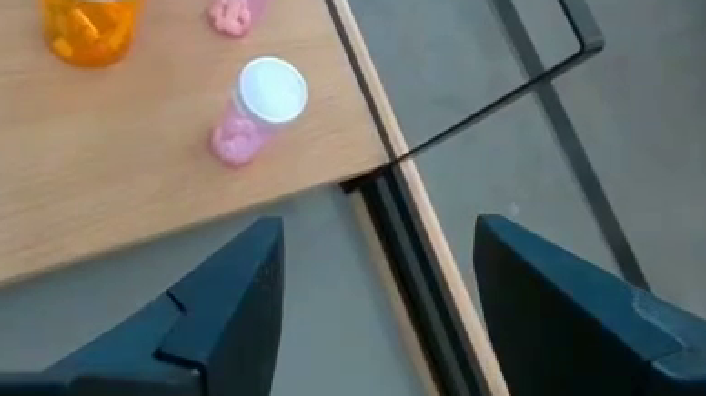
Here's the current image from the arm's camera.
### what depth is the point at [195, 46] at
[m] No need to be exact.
Around 0.27 metres

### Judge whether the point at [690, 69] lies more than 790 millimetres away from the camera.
Yep

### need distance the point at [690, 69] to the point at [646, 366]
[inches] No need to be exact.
Around 88 inches

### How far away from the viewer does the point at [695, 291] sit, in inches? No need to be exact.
Around 65 inches

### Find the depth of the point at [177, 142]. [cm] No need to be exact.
Around 26 centimetres

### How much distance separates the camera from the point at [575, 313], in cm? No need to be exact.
Around 8 centimetres

